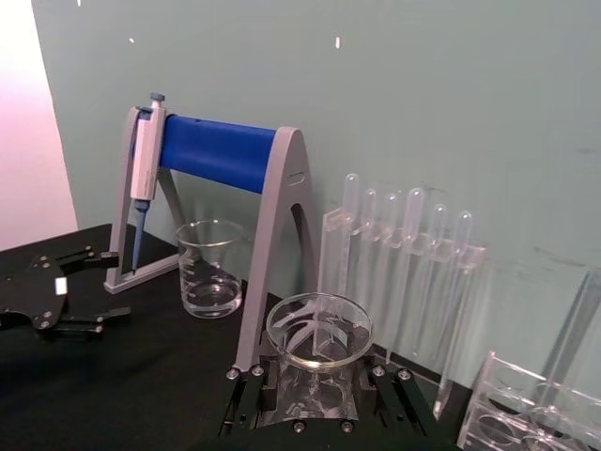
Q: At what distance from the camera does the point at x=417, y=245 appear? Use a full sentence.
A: From where the picture was taken, the point at x=417, y=245 is about 0.351 m away.
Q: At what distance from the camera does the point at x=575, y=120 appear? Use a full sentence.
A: From where the picture was taken, the point at x=575, y=120 is about 0.298 m away.
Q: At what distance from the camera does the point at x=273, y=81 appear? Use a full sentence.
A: From where the picture was taken, the point at x=273, y=81 is about 0.476 m away.
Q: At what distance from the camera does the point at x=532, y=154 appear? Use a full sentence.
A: From where the picture was taken, the point at x=532, y=154 is about 0.322 m away.
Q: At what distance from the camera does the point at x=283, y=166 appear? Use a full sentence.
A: From where the picture was taken, the point at x=283, y=166 is about 0.370 m away.
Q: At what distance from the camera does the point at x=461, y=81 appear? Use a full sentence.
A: From where the picture was taken, the point at x=461, y=81 is about 0.341 m away.
